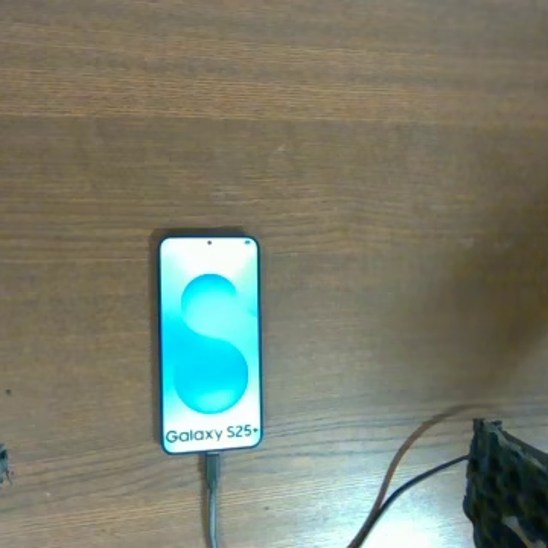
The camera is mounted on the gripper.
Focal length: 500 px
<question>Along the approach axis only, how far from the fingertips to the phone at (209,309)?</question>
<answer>For the fingertips to be even with the phone at (209,309), the arm must advance 0.244 m.</answer>
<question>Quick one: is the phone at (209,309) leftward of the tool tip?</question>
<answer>yes</answer>
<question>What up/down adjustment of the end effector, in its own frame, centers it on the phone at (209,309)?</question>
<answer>In the gripper's frame, the vertical correction needed to align with the phone at (209,309) is 0.110 m down.</answer>
